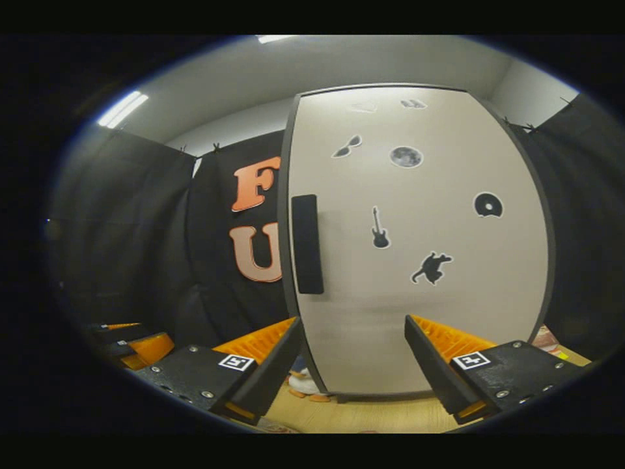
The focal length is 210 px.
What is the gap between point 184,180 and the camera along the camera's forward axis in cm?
96.9

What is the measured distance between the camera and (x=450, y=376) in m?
0.050

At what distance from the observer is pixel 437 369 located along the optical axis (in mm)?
62

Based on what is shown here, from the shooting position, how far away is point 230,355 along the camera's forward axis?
2.99 inches

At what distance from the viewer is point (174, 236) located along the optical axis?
80.3cm

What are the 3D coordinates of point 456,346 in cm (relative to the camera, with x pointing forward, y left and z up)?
(7.2, -7.0, -6.6)

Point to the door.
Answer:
(418,308)

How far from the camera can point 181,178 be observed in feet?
3.174

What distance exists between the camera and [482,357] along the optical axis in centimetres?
4.8

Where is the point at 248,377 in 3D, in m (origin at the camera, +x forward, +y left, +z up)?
(0.064, 0.031, -0.065)

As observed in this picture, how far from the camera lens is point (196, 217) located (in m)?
0.784
